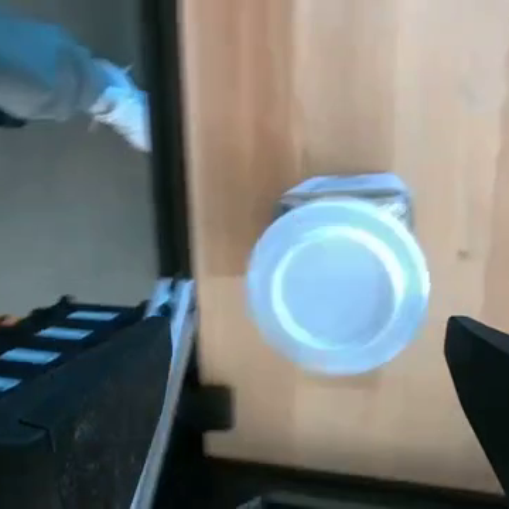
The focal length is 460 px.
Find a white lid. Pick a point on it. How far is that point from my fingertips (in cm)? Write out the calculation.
Where the fingertips would meet: at (312, 333), depth ≈ 10.9 cm
White lid: at (338, 270), depth ≈ 11.0 cm
Ahead = object depth - fingertip depth = 11.0 - 10.9 = 0.1 cm
Right of the fingertips ≈ 0.6 cm
Down from the fingertips ≈ -1.5 cm
Straight-line distance = sqrt(ahead^2 + right^2 + down^2) = sqrt(0.1^2 + 0.6^2 + (-1.5)^2) = 1.6 cm
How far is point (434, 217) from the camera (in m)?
0.205
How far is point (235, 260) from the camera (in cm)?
23.3
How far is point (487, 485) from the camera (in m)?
0.233
